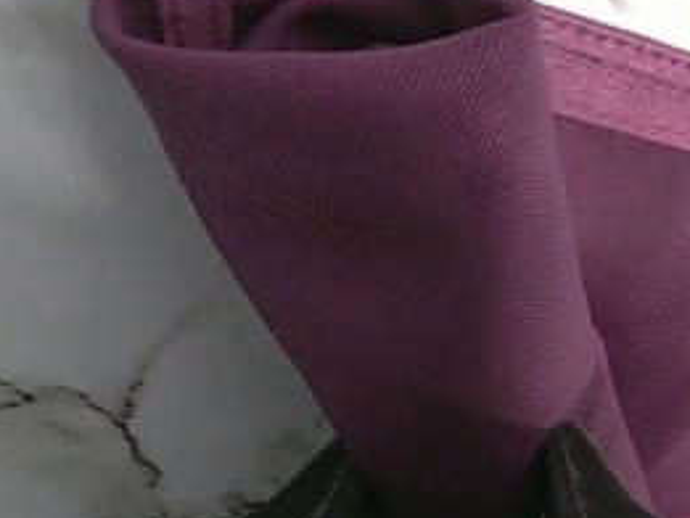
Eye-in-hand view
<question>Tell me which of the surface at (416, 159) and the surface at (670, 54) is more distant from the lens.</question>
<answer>The surface at (670, 54)</answer>
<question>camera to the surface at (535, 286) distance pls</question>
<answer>0.125 metres</answer>
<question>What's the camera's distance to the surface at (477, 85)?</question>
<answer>0.110 metres</answer>
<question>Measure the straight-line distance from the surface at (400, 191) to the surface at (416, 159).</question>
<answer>0.004 metres</answer>
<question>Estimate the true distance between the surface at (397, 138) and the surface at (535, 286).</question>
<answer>0.028 metres</answer>
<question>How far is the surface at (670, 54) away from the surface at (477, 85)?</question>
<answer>0.048 metres</answer>
